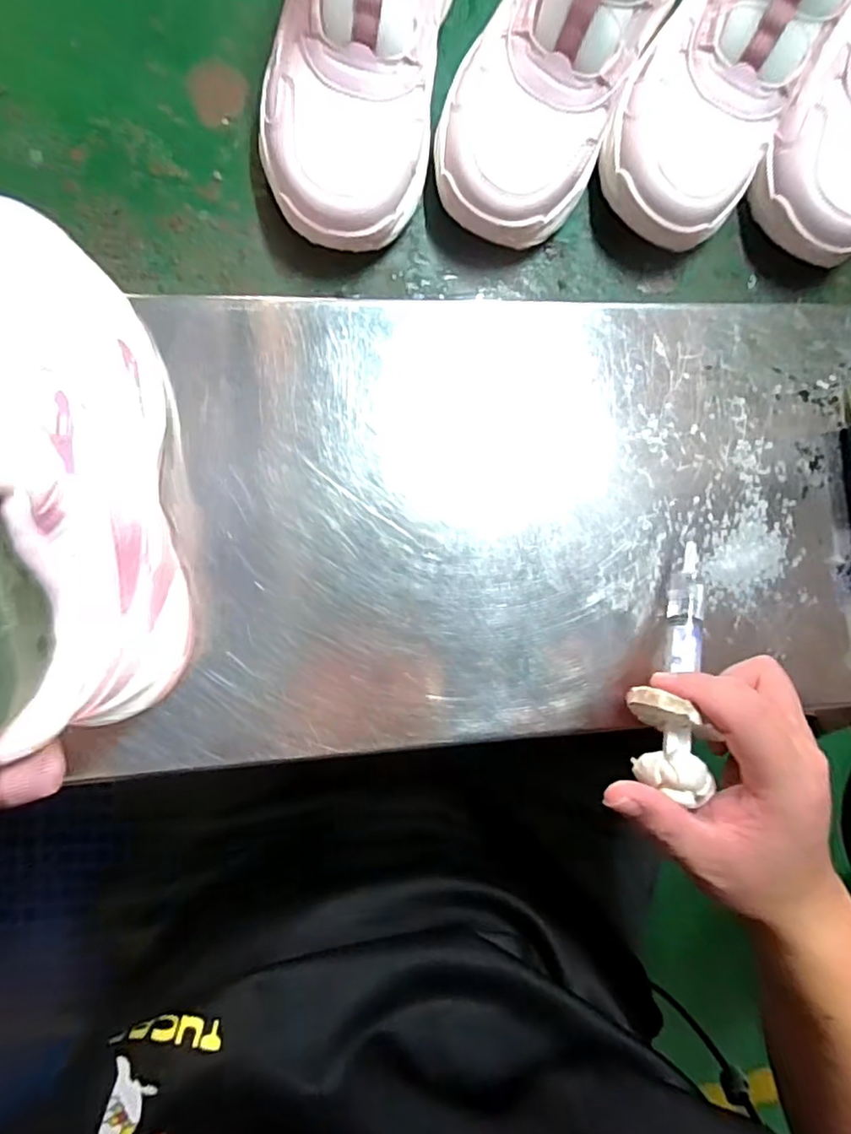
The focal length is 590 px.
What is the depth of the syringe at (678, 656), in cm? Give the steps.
Opposite edges: (684, 549), (707, 802)
Actual size ~ 12.3 cm
Size in pixels = sqrt((707 - 684)**2 + (802 - 549)**2) = 254 px
Distance = focal length * actual size / size in pixels = 590 * 12.3 / 254 = 28.6 cm
